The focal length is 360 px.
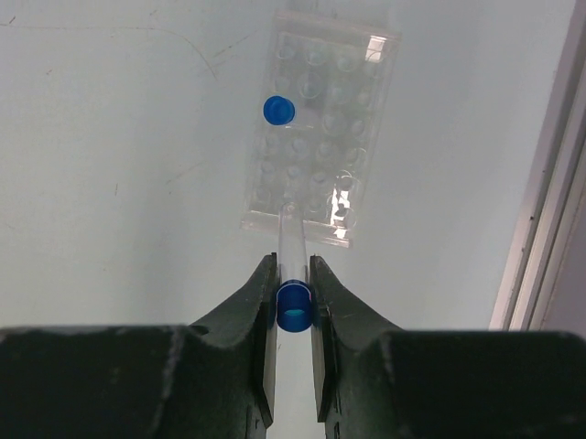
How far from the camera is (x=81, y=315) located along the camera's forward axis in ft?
0.942

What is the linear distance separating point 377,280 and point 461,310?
0.240 ft

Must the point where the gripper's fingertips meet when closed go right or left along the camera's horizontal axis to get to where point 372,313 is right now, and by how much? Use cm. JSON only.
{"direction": "right", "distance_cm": 1.9}

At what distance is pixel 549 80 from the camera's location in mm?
243

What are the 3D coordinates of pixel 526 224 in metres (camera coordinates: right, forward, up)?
(0.176, 0.272, -0.002)

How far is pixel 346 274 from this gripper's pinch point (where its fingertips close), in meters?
0.134

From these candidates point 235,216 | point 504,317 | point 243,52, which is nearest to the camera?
point 243,52

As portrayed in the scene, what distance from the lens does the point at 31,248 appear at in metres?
0.274

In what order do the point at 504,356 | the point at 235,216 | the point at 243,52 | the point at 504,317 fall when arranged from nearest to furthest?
the point at 504,356
the point at 243,52
the point at 235,216
the point at 504,317

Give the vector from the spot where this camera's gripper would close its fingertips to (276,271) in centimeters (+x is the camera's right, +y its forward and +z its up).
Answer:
(-0.6, -1.6, -0.1)

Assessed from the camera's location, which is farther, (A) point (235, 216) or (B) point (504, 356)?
(A) point (235, 216)

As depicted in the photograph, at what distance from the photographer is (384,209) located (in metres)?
0.263

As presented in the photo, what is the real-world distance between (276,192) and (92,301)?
17.3 centimetres

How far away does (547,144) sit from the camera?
0.259 meters

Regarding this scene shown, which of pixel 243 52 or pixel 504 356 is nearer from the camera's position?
pixel 504 356

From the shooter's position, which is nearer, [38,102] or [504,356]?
[504,356]

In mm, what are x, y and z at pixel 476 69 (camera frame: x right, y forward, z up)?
(121, 240, 103)

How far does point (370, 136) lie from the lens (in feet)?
0.823

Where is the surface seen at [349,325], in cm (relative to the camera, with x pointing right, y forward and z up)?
(1.1, 7.7, -2.2)

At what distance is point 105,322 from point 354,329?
0.278m

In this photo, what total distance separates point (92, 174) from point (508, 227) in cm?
31.1

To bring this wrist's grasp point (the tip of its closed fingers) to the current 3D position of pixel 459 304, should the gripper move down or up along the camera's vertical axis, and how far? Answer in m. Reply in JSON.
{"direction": "down", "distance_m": 0.048}

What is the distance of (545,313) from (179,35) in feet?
1.177

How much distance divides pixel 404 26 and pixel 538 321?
0.857 feet

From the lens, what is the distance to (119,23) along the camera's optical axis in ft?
0.774

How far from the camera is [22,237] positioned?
27.2 centimetres

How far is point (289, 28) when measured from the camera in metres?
0.235
